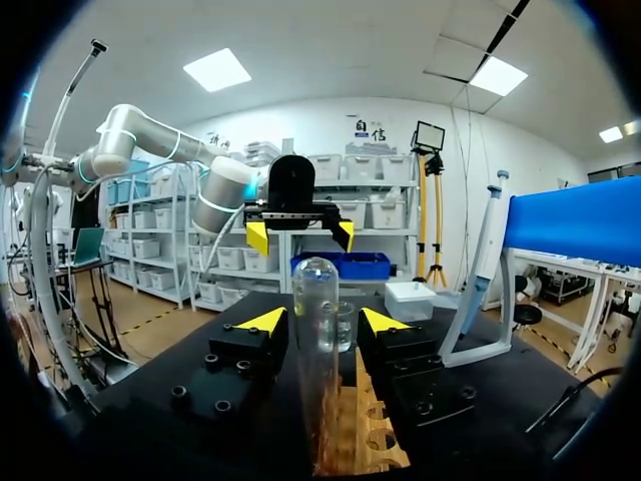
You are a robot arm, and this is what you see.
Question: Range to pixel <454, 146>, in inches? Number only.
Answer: 83.3

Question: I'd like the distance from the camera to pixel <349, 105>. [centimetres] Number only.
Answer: 227.4

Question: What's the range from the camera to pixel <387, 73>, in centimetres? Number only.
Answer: 174.6

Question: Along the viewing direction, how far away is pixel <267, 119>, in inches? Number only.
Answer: 94.5

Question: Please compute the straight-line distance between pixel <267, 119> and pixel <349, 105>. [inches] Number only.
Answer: 41.6

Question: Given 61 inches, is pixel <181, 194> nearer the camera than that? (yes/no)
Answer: No

